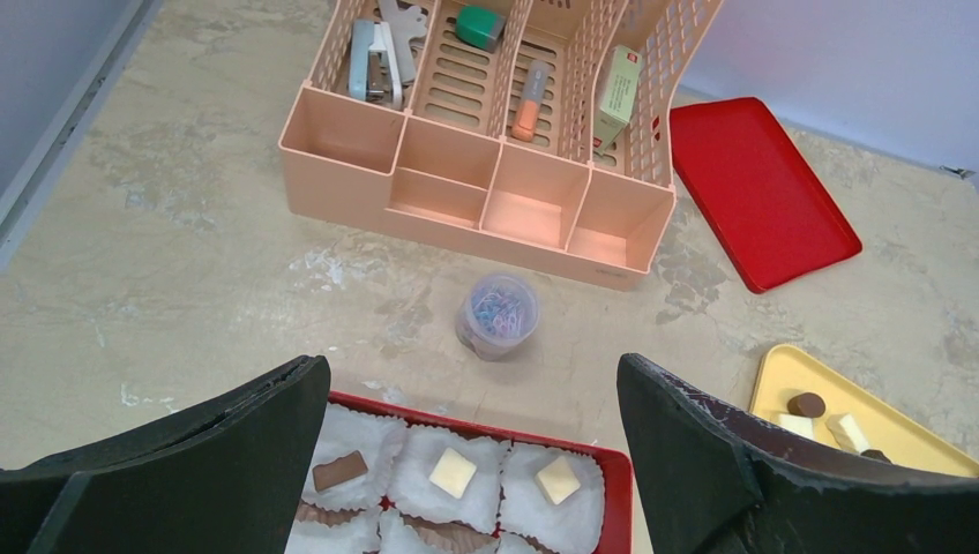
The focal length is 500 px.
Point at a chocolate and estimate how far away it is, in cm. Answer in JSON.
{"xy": [331, 473], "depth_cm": 33.3}
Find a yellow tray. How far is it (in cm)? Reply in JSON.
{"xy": [793, 374], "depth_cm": 50.2}
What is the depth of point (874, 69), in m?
0.628
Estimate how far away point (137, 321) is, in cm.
36.2
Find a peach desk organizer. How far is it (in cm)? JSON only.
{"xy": [419, 173], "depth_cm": 40.8}
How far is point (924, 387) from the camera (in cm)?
54.9
